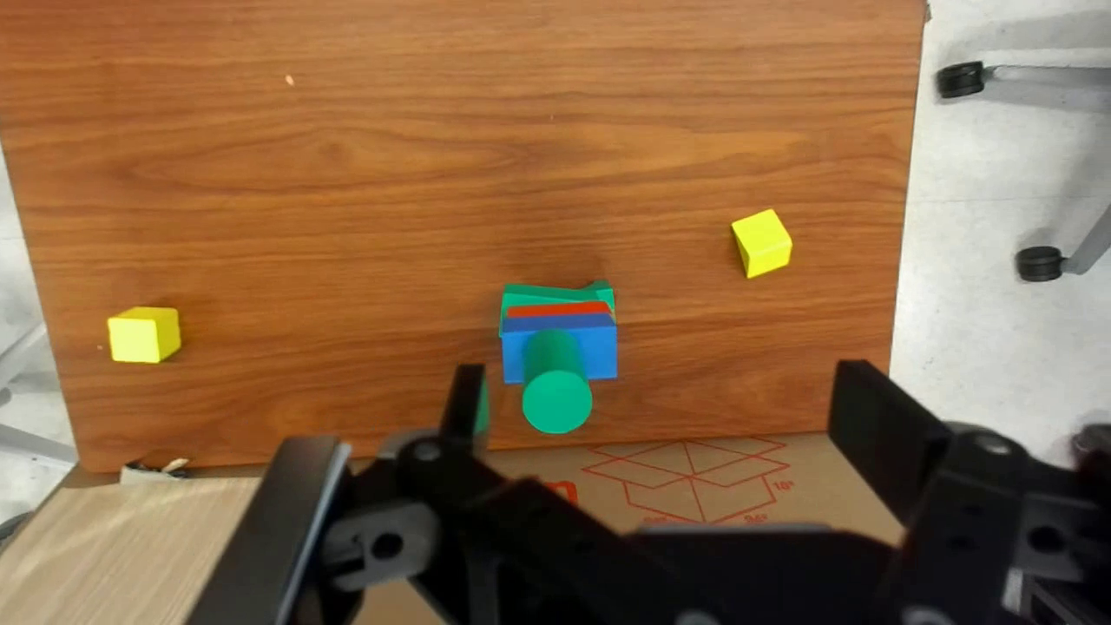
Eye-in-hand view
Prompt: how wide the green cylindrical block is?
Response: ~27 mm.

